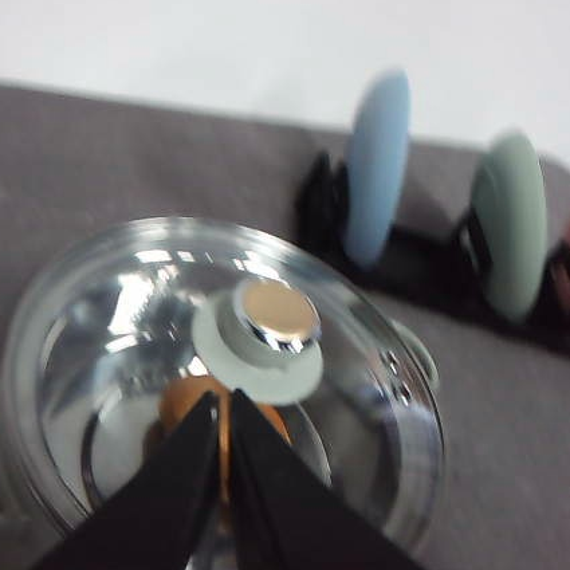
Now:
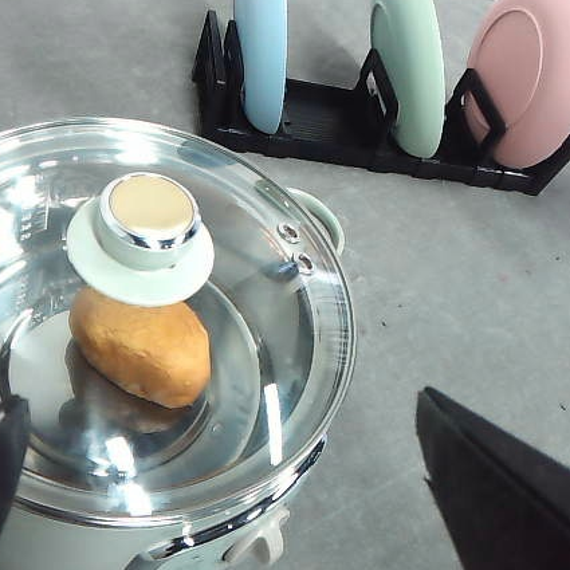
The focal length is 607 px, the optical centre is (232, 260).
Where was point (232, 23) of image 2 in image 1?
[344, 167]
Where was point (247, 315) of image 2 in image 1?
[325, 439]
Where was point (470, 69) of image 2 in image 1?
[563, 241]
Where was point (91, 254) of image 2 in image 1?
[212, 341]
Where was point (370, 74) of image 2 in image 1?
[465, 232]
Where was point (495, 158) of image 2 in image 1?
out of view
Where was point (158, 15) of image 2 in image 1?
[271, 145]
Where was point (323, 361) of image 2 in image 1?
[409, 497]
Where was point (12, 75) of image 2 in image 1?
[137, 175]
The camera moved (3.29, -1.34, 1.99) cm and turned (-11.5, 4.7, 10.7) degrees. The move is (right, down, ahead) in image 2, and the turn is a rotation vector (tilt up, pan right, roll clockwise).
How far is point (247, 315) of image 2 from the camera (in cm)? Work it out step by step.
Same point in image 1: (325, 439)
Lens distortion: small
Without the rotation = (325, 439) rotated by (11.5, -4.7, -10.7) degrees = (291, 297)
Shift in x = 291 − 247 = 44 px
Pixels from centre = 291 − 232 = 59 px
Depth = (focal length × move right − pixels from centre × move ahead) / shift = (607 × 3.29 − 59 × 1.99) / 44 = (1997.03 − 117.41) / 44 = 1879.62 / 44 = 42.7 cm
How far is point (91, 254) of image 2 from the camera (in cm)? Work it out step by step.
Same point in image 1: (212, 341)
Lens distortion: small
Without the rotation = (212, 341) rotated by (11.5, -4.7, -10.7) degrees = (166, 226)
Shift in x = 166 − 91 = 75 px
Pixels from centre = 166 − 232 = -66 px
Depth = (focal length × move right − pixels from centre × move ahead) / shift = (607 × 3.29 − (-66) × 1.99) / 75 = (1997.03 − (-131.34)) / 75 = 2128.37 / 75 = 28.4 cm
